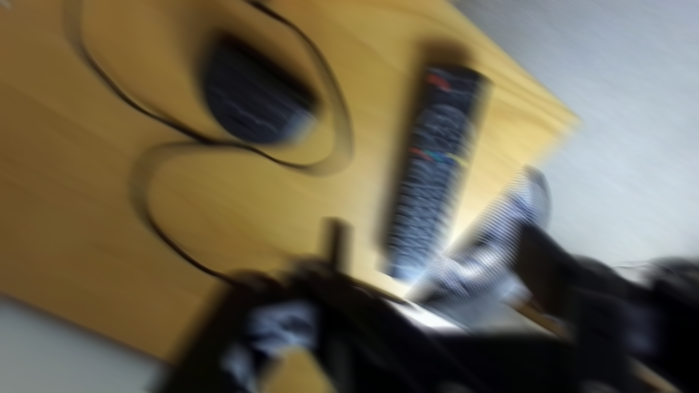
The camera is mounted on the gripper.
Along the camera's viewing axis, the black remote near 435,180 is 37 centimetres out.
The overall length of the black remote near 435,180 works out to 21 centimetres.
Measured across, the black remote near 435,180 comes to 5 centimetres.
